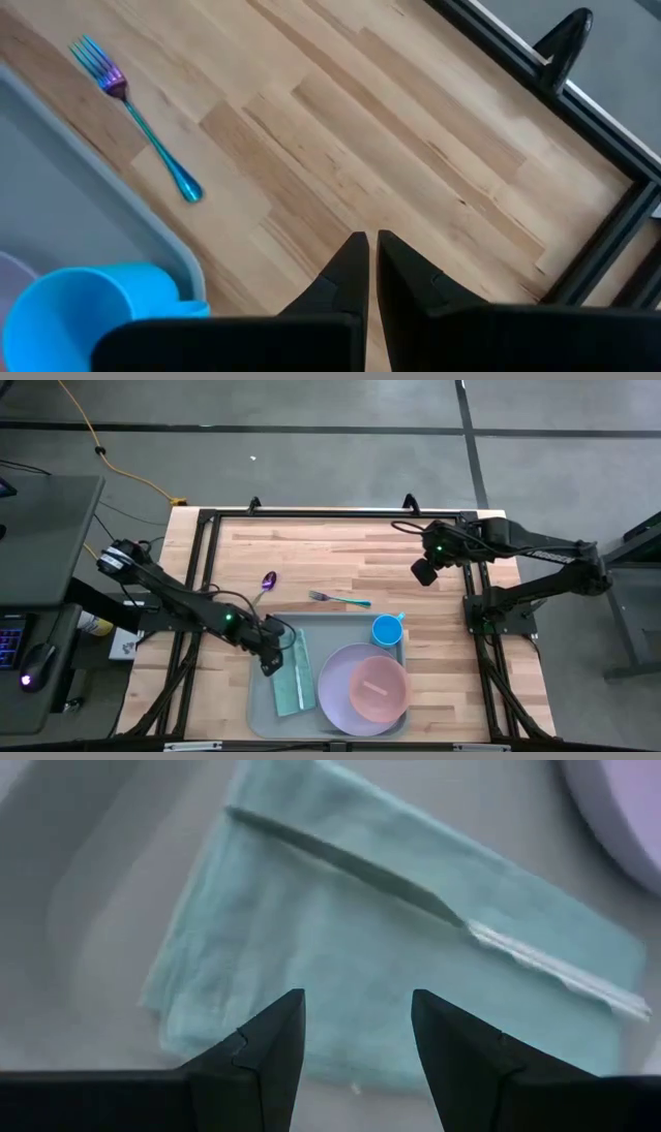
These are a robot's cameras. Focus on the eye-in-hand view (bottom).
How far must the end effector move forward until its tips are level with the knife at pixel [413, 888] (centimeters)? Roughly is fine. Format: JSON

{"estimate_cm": 5}

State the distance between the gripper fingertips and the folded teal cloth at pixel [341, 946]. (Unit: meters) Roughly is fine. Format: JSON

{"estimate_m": 0.04}

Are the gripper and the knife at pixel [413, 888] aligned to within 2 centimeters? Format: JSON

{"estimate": false}

